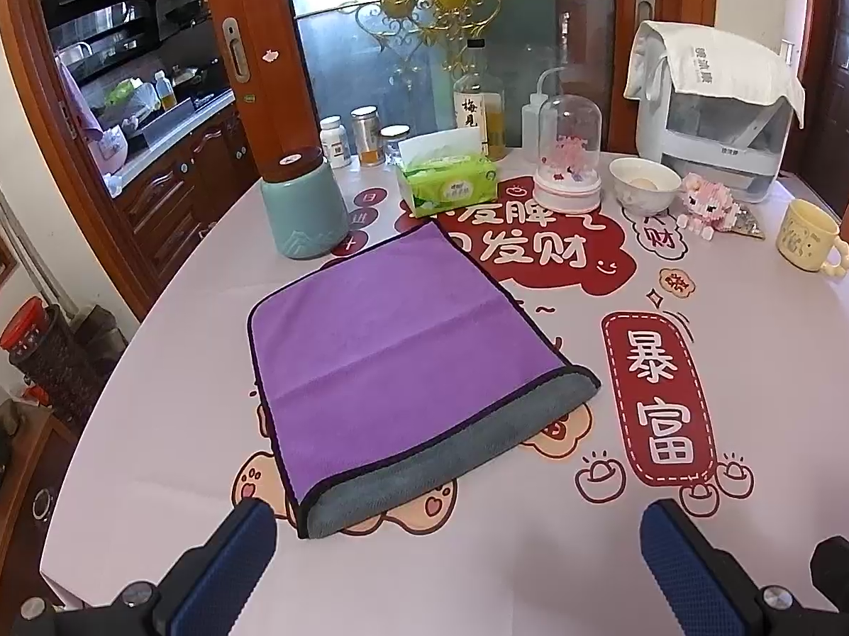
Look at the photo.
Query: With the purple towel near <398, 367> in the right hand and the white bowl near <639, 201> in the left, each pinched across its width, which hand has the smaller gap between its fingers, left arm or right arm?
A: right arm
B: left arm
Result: B
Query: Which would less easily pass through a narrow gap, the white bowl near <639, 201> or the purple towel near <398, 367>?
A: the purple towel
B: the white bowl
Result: A
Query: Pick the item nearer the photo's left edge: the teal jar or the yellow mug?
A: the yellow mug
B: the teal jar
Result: B
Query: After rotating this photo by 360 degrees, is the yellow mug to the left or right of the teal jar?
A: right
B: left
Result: A
